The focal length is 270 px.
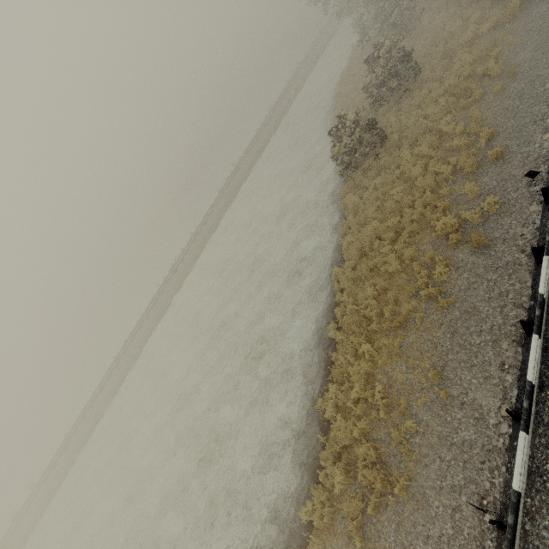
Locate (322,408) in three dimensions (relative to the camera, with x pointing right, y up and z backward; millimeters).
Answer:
(1746, -4837, -9891)

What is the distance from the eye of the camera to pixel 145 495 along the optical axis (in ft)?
50.9

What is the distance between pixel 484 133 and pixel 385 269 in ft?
20.8

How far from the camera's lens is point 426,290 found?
8836 mm

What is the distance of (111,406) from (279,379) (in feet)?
74.4

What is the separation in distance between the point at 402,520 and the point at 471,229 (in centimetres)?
859

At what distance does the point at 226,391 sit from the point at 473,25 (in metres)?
23.7

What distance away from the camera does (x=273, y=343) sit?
14.2 m

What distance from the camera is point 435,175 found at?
38.3 feet

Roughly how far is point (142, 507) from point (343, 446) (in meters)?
13.6

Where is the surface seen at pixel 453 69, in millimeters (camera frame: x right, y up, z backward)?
(9325, 10712, -14312)

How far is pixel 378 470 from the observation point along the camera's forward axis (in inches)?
294

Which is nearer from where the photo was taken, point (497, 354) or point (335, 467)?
point (497, 354)

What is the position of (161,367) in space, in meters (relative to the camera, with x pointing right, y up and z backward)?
(-9.62, -7.94, -23.41)

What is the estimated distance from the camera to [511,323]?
705 cm

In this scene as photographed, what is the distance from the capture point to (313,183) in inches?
803

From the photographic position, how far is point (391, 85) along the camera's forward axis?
1598 centimetres

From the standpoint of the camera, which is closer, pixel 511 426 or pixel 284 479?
pixel 511 426

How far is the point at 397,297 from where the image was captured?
9.91 metres

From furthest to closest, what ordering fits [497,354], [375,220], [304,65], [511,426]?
[304,65] → [375,220] → [497,354] → [511,426]

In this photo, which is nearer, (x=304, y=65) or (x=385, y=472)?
(x=385, y=472)

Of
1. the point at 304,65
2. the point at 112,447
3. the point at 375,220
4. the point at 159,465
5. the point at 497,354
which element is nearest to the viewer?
the point at 497,354
